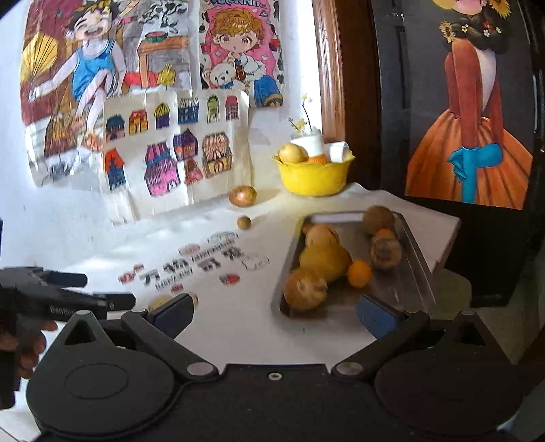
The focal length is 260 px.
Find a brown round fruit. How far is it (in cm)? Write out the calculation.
Position in the image: (305, 289)
Edges: (285, 282), (325, 300)
Size in pixels = √((325 - 285)² + (300 - 282)²) = 44 px
Physical size ≈ 5.0 cm
Distance = focal length × physical size / size in pixels = 260 × 5.0 / 44 = 29.5 cm
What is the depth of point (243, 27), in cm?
47.8
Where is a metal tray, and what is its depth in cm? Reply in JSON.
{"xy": [414, 268], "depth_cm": 31.9}
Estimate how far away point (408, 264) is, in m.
0.333
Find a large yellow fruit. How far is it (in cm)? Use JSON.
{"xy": [325, 260], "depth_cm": 30.8}
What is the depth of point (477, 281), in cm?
89.6
